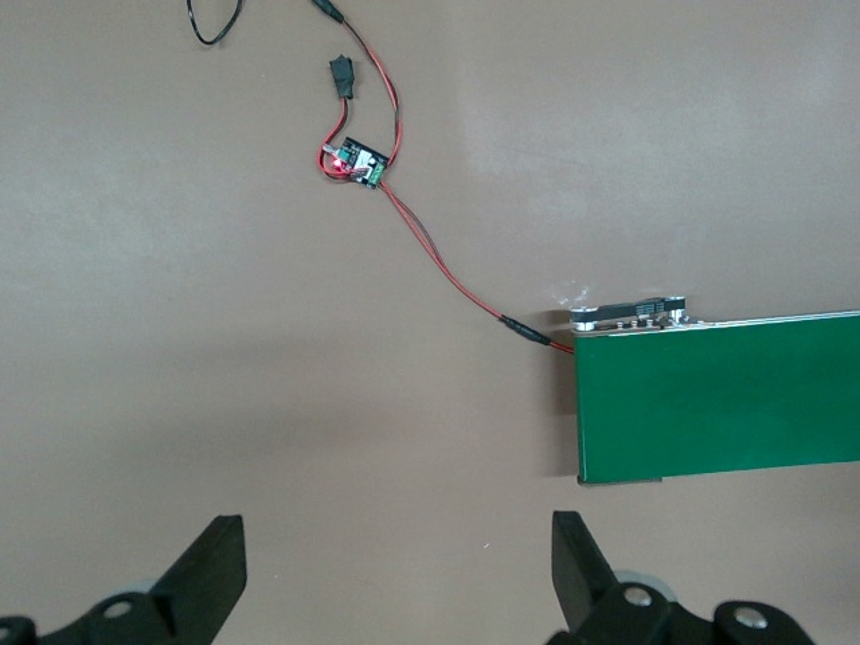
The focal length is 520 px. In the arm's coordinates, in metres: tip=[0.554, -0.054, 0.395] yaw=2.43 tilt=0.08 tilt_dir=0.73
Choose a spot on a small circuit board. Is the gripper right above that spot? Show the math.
Small circuit board: pixel (362, 164)
Going straight down, the gripper lands at: (428, 322)
Gap right in the picture ~ -0.063 m
Gap up in the picture ~ 0.163 m
Picture right, in the arm's axes = (cos(yaw), sin(yaw)) = (cos(2.43), sin(2.43)) = (-0.757, 0.653)
Picture up, in the arm's axes = (-sin(yaw), cos(yaw)) = (-0.653, -0.757)
Move = gap right * picture right + gap up * picture up = -0.063 * (-0.757, 0.653) + 0.163 * (-0.653, -0.757) = (-0.059, -0.165) m
New position = tip + move = (0.554, -0.054) + (-0.059, -0.165) = (0.495, -0.219) m
Length of the move = sqrt((-0.059)**2 + (-0.165)**2) = 0.175 m
Lined up (within 0.02 m)? 0.175 >= 0.02, so no
